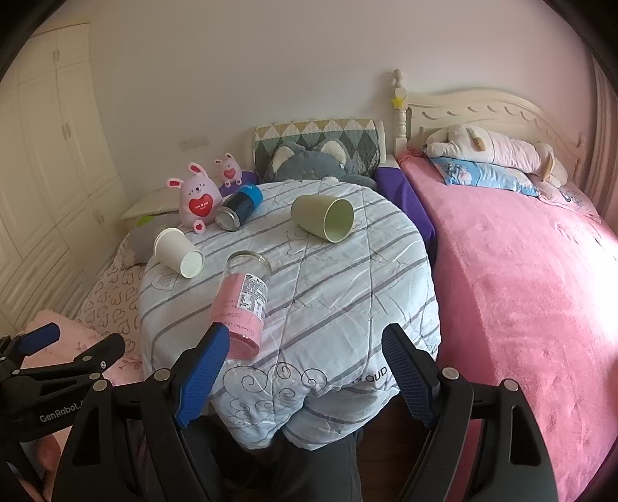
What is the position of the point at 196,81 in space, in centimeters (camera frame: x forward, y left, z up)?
(106.3, 68.3, 116.9)

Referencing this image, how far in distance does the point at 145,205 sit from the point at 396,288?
1795 millimetres

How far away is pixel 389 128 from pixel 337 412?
4.548 ft

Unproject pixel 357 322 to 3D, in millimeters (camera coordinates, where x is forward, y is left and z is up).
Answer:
(287, -66, -71)

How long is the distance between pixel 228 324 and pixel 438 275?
2.133 ft

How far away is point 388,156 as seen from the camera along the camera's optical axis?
3.874 ft

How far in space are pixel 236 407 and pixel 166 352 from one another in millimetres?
127

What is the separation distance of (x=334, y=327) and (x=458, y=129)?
1253 millimetres

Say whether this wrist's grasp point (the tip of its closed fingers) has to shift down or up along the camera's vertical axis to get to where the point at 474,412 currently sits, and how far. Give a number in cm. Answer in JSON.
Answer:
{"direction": "down", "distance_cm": 1.8}

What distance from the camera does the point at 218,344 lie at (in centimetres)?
10.4

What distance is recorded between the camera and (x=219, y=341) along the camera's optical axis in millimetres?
106

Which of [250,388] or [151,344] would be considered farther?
[151,344]

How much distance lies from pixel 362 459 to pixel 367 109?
163.9 cm

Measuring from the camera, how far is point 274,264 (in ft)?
1.29

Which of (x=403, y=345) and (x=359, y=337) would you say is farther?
(x=359, y=337)

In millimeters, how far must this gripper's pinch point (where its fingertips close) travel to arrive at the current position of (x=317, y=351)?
150

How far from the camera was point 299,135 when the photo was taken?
3.664 feet

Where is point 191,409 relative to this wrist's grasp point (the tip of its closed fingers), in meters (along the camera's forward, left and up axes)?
(-0.060, 0.043, -0.017)

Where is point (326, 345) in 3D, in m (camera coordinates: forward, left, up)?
(0.268, -0.026, -0.094)

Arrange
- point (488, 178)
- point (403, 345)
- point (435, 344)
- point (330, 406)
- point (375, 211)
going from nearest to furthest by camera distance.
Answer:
1. point (403, 345)
2. point (330, 406)
3. point (435, 344)
4. point (375, 211)
5. point (488, 178)

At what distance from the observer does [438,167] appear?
3.150 feet

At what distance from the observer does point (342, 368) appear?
0.831ft

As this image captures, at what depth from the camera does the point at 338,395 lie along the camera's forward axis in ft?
0.97

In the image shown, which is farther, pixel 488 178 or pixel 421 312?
pixel 488 178

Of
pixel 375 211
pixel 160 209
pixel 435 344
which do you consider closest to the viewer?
pixel 435 344

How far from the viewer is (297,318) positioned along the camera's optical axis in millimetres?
303

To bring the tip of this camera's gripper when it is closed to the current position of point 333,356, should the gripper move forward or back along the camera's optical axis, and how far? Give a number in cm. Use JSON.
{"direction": "forward", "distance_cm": 13.0}
